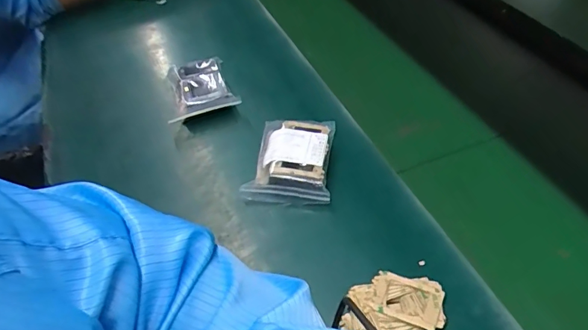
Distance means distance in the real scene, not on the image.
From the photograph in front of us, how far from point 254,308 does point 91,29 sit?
2.289ft

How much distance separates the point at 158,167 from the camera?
1.796ft

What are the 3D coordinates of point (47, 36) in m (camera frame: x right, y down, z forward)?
(-0.444, -0.232, 0.796)

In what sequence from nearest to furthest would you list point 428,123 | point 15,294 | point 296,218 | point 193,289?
point 15,294, point 193,289, point 296,218, point 428,123

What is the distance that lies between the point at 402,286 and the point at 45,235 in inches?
10.62

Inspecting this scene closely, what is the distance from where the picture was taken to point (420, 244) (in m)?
0.402

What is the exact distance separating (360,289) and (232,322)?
0.145m

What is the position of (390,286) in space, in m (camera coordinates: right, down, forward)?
(0.081, 0.103, 0.371)

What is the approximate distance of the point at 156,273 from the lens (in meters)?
0.278

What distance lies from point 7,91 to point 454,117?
1.050 meters

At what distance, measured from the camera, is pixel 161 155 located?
55.0 cm

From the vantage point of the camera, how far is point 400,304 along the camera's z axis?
0.363m

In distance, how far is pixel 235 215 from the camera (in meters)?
0.449

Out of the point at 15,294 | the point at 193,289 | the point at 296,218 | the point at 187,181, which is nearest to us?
the point at 15,294

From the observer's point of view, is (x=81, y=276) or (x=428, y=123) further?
(x=428, y=123)

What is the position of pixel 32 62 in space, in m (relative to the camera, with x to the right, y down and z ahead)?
(-0.579, -0.226, 0.979)

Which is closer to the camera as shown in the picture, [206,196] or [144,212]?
[144,212]

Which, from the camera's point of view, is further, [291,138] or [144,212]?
[291,138]

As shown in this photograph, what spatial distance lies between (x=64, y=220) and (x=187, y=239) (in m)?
0.076

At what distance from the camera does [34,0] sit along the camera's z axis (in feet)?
2.832

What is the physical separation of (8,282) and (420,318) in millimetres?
280

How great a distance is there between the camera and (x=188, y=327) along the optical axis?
0.913 ft

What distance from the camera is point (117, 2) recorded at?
853mm
